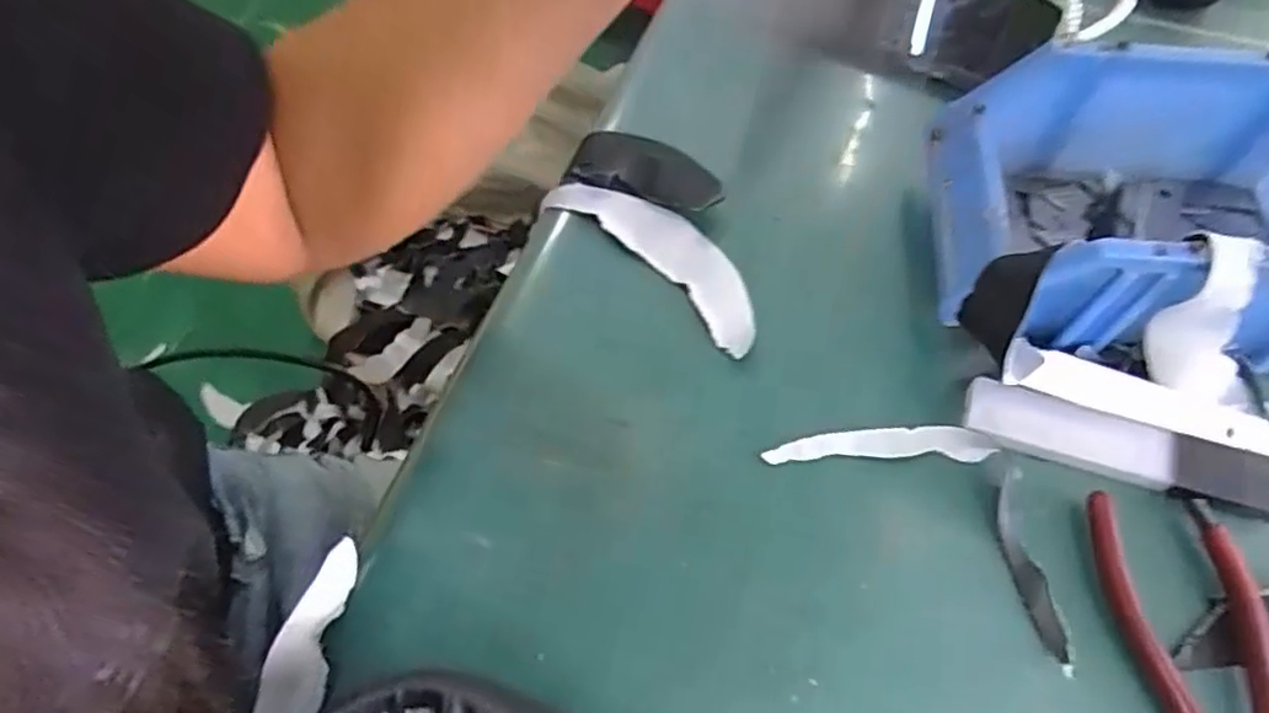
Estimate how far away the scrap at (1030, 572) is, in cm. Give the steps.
Opposite edges: (1003, 469), (1068, 678)
Actual span ≈ 8.5 cm
Span in the image = sqrt((1068 - 1003)^2 + (678 - 469)^2) = 219 px
Focal length ≈ 740 px
Depth = focal length * actual span / span in the image = 740 * 8.5 / 219 = 28.7 cm
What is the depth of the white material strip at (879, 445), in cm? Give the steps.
Opposite edges: (761, 453), (998, 451)
Actual span ≈ 10.0 cm
Span in the image = sqrt((998 - 761)^2 + (453 - 451)^2) = 237 px
Depth = focal length * actual span / span in the image = 740 * 10.0 / 237 = 31.2 cm
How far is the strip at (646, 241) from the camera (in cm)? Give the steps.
Opposite edges: (554, 187), (754, 343)
Actual span ≈ 12.4 cm
Span in the image = sqrt((754 - 554)^2 + (343 - 187)^2) = 254 px
Depth = focal length * actual span / span in the image = 740 * 12.4 / 254 = 36.1 cm
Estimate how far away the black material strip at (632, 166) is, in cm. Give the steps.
Opposite edges: (571, 158), (723, 195)
Actual span ≈ 8.1 cm
Span in the image = sqrt((723 - 571)^2 + (195 - 158)^2) = 156 px
Depth = focal length * actual span / span in the image = 740 * 8.1 / 156 = 38.4 cm
